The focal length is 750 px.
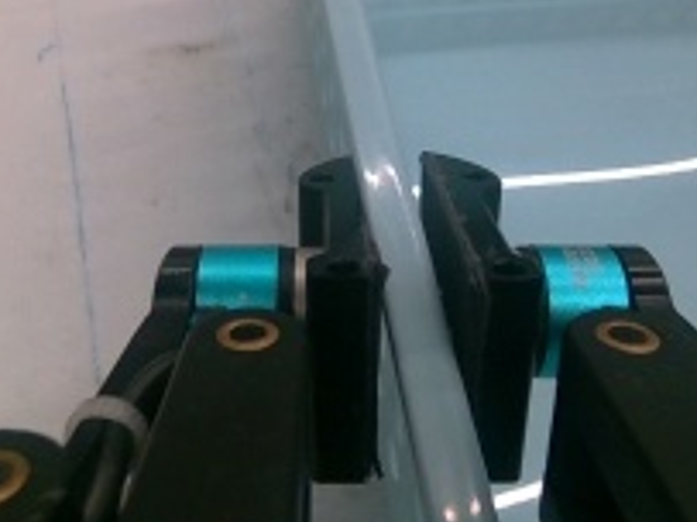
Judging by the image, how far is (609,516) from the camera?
0.068 metres

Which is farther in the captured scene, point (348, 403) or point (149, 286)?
point (149, 286)

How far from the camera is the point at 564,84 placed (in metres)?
0.222

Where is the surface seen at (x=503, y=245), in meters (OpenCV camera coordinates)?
(0.017, -0.002, 0.085)

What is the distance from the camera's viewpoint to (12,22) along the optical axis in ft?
0.788

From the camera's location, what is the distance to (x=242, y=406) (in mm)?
64

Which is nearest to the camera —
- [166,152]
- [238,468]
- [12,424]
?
[238,468]

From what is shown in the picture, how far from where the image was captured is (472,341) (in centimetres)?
8.3

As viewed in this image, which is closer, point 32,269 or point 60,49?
point 32,269

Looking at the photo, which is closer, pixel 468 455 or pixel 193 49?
pixel 468 455

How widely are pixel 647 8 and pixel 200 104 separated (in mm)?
149

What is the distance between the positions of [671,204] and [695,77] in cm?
5.3

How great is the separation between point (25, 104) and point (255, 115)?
0.070 metres

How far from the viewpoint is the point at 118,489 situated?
0.062m

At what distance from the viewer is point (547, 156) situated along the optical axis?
0.206 meters

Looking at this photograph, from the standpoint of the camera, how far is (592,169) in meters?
0.203

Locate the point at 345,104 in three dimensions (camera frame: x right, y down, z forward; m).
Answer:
(-0.001, -0.024, 0.113)

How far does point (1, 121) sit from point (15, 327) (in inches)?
2.83

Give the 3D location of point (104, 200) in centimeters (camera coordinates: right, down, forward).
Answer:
(-6.6, -1.6, 19.8)

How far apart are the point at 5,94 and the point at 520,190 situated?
155mm

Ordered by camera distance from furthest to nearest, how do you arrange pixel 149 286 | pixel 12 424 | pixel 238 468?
pixel 149 286
pixel 12 424
pixel 238 468

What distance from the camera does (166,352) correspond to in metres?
0.080

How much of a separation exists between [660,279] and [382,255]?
0.032 meters
